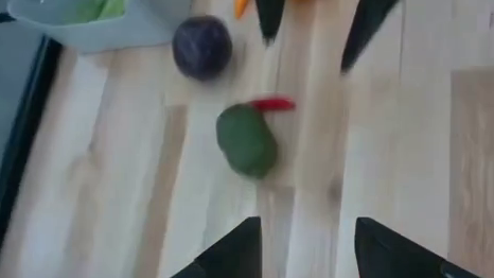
Would a 3 cm gap between the fingers be too small for the dark green fruit near [246, 139]?
Answer: Yep.
Along the camera's axes, how far is it from the red chili near [275, 103] to the dark green fruit near [246, 139] in each of left/right, up/down and forward/back?
Answer: Left by 2.5 cm, then down by 4.0 cm, then back by 4.0 cm.
